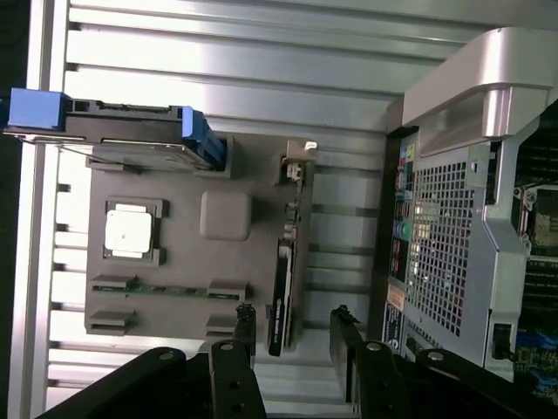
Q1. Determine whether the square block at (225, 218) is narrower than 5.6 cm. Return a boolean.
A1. true

